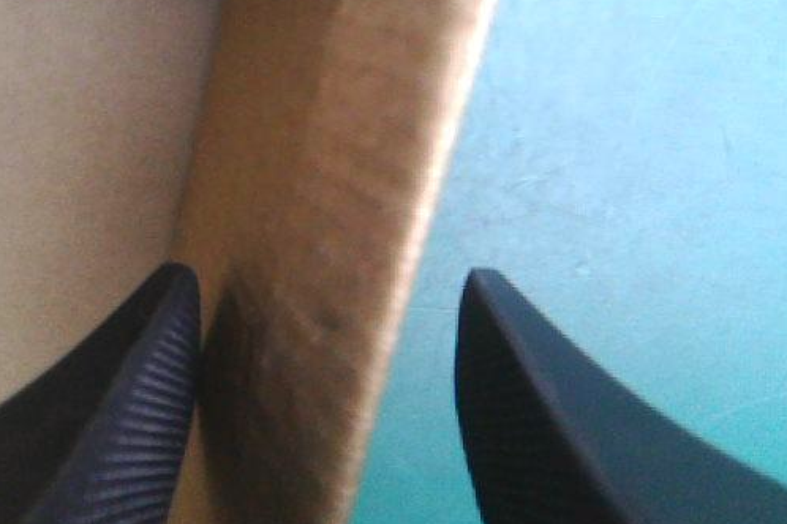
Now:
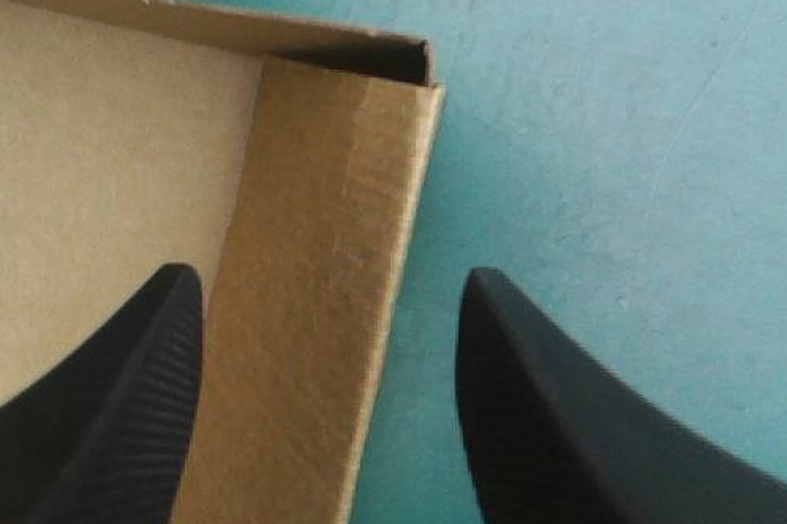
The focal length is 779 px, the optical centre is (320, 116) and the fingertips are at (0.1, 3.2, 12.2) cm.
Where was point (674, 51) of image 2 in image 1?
out of view
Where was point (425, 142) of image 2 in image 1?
[461, 88]
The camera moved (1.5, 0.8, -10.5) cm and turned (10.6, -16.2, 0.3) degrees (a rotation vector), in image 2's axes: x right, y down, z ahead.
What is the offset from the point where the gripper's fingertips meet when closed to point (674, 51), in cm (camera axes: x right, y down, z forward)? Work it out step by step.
In image 1: out of view, so can't triangulate
Estimated depth ≈ 26.2 cm
Right of the camera = (x − centre x) × depth / focal length = (674 − 320) × 26.2 / 779 = 11.9 cm
Down from the camera = (y − centre y) × depth / focal length = (51 − 116) × 26.2 / 779 = -2.2 cm
Offset = (right, down, depth) − fingertips = (11.9, -2.2, 26.2) − (0.1, 3.2, 12.2) = (11.8, -5.4, 14.0) cm
Between the fingers? no
